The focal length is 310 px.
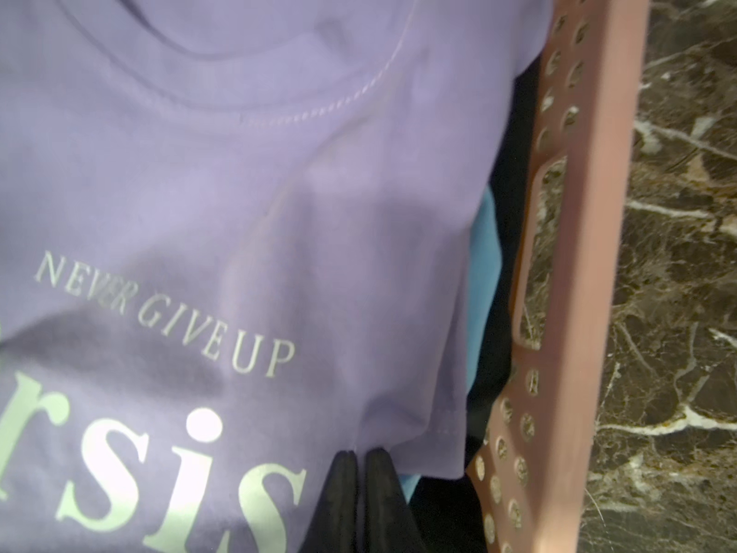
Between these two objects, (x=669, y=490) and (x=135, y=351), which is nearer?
(x=135, y=351)

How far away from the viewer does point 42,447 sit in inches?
3.71

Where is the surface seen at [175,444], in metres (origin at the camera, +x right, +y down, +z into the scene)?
(-0.064, 0.052, 0.099)

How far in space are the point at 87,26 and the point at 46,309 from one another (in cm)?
8.8

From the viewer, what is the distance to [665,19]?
18.6 centimetres

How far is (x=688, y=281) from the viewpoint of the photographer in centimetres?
18.0

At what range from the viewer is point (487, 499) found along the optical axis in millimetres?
121

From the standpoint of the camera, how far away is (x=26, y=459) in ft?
0.31

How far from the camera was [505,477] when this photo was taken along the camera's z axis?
4.43 inches

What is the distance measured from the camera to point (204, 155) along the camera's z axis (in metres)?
0.10

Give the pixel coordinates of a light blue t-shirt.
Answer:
[484, 268]

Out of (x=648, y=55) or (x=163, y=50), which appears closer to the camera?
(x=163, y=50)

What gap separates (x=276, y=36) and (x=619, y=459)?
251mm

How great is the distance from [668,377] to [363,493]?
19.9 cm

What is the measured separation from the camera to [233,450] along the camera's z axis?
3.91 inches

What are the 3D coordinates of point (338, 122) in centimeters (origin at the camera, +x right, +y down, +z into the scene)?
(-1.0, -4.6, 10.0)

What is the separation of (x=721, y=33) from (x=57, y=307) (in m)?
0.34
